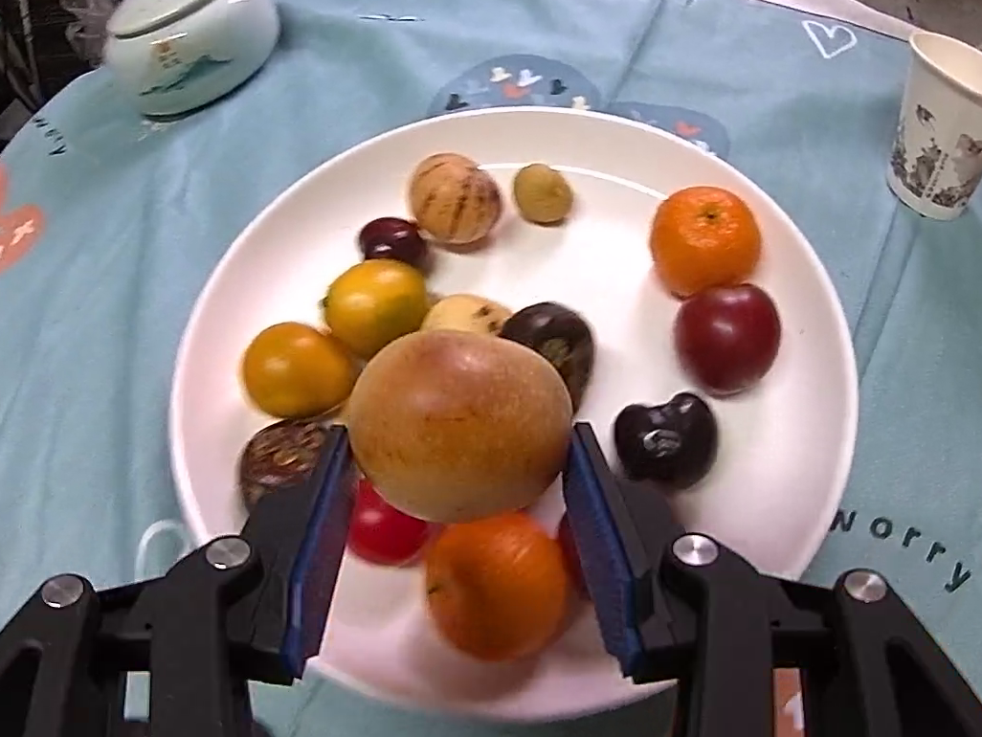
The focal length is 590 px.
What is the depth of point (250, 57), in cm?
37.5
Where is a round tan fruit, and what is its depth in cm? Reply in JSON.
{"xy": [458, 419], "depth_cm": 10.0}
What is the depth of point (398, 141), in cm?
27.6
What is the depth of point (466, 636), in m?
0.142
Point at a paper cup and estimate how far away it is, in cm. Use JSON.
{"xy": [926, 182], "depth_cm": 22.9}
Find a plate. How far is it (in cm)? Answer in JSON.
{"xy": [771, 493], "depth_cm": 16.9}
